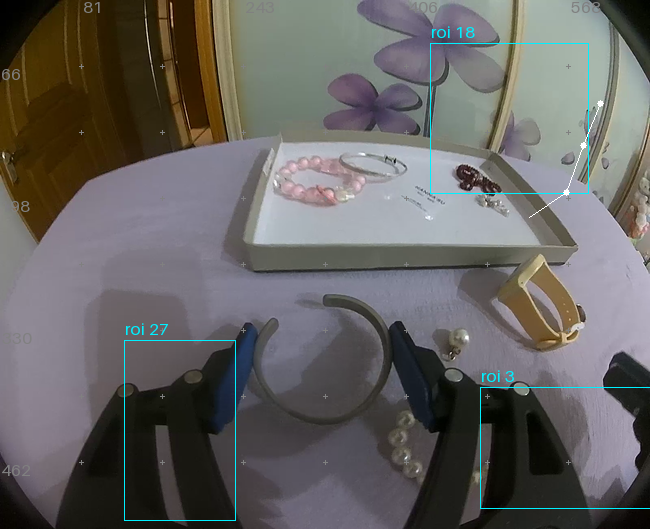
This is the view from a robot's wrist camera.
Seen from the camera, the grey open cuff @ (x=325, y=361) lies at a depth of 0.124 metres.
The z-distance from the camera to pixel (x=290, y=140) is 0.267 metres.
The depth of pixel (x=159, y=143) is 1.589 metres.
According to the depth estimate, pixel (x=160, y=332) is 0.130 metres from the camera.
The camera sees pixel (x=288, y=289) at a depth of 0.154 metres.
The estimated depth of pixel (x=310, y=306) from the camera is 0.146 metres.
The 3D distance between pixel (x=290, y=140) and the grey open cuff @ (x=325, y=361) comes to 0.248 metres.
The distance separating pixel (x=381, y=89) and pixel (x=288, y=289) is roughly 0.637 metres.
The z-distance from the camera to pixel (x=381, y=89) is 0.531 metres.
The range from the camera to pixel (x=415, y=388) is 0.078 metres.
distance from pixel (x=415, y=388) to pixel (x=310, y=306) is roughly 0.082 metres
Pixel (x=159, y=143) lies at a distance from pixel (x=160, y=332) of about 2.227 metres.
